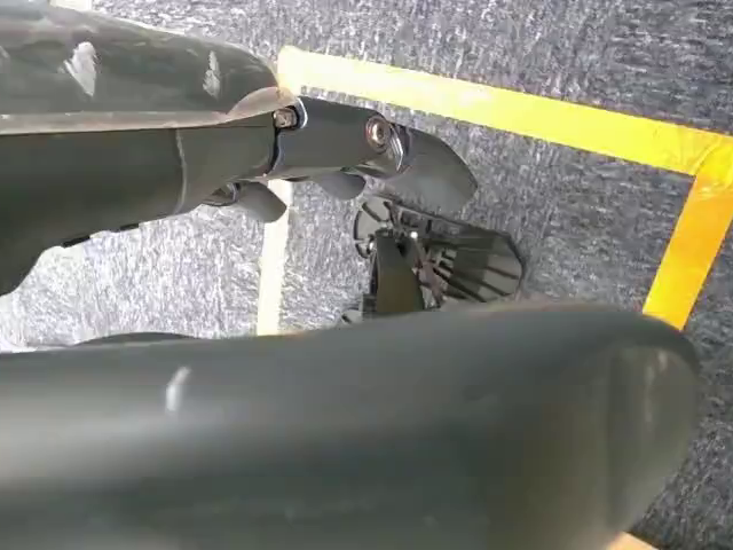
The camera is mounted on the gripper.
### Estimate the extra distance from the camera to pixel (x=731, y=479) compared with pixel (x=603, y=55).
0.084 metres

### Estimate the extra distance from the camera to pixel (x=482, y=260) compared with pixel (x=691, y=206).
0.114 metres

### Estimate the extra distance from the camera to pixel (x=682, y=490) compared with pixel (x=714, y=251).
0.097 metres

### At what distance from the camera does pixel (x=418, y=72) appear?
0.589 metres

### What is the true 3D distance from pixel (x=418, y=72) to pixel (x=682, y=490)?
0.587 metres

